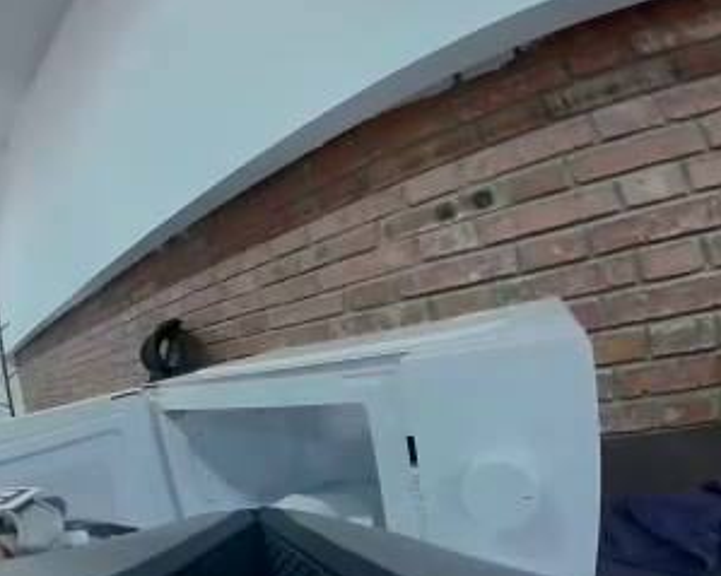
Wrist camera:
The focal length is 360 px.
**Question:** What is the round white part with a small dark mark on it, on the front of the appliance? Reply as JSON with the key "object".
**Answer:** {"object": "control knob"}

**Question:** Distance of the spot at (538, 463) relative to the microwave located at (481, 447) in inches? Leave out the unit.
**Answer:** 1.2

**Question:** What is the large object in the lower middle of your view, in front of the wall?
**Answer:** It is a white microwave with its door open.

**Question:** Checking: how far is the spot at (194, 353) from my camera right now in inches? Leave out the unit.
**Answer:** 41.9

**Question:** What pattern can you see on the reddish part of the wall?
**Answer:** Rows of bricks with mortar lines

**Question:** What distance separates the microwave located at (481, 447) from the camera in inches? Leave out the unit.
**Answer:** 7.4

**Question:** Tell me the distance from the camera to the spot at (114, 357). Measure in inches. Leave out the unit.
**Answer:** 54.9

